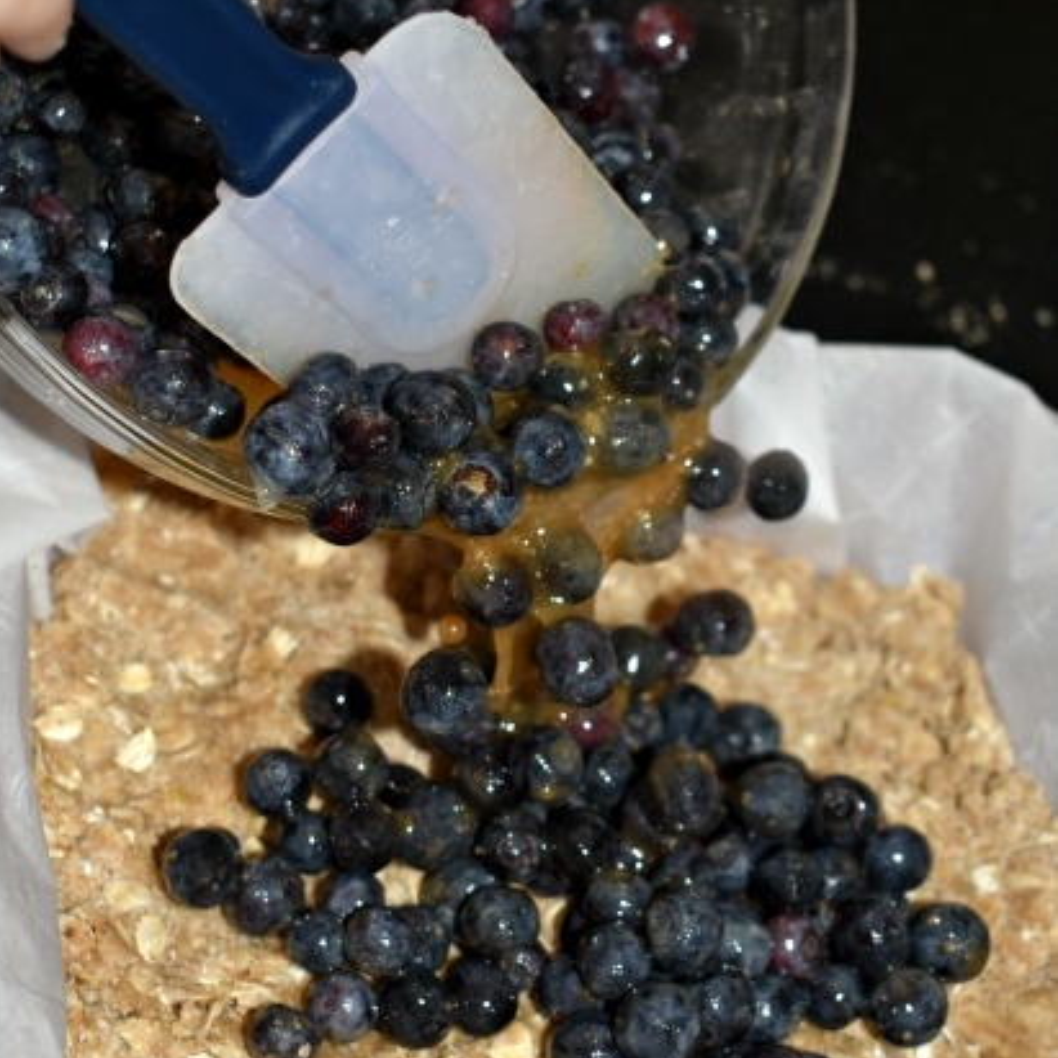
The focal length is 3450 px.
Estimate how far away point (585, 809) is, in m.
0.58
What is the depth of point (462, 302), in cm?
54.9
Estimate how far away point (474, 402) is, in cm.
53.8
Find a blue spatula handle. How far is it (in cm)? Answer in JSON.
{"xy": [209, 47], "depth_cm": 50.7}
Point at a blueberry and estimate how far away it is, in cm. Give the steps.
Position in the image: (446, 701)
Opposite edges: (428, 652), (464, 750)
Size in the image = √((464 - 428)² + (750 - 652)²) = 104 px
Real size ≈ 1.7 cm
Depth = focal length × real size / size in the image = 3450 × 1.7 / 104 = 56.4 cm
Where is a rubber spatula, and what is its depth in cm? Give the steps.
Position in the image: (361, 171)
Opposite edges: (78, 1), (608, 305)
Size in the image = √((608 - 78)² + (305 - 1)²) = 611 px
Real size ≈ 9.4 cm
Depth = focal length × real size / size in the image = 3450 × 9.4 / 611 = 53.1 cm
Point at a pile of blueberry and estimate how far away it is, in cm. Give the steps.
Position in the image: (631, 884)
Opposite edges: (176, 837), (971, 976)
Size in the image = √((971 - 176)² + (976 - 837)²) = 807 px
Real size ≈ 13.4 cm
Depth = focal length × real size / size in the image = 3450 × 13.4 / 807 = 57.3 cm
